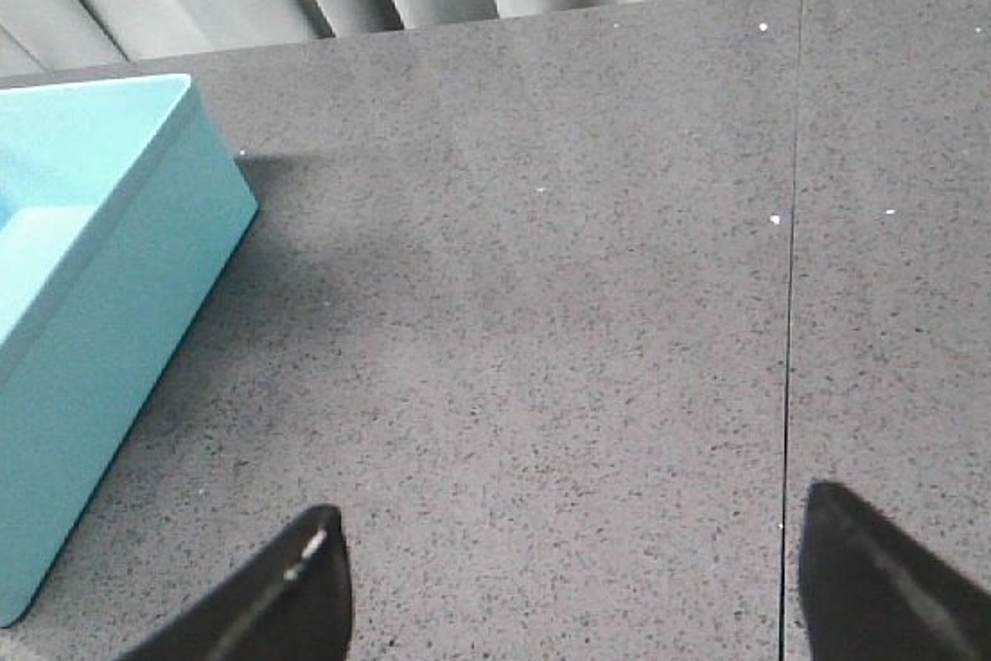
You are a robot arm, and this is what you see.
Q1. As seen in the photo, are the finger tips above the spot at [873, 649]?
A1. yes

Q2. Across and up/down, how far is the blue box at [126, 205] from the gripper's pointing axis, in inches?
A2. left 9.5 in and down 1.6 in

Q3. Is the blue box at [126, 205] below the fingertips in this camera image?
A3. no

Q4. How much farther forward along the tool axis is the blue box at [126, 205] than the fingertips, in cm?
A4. 37.1 cm

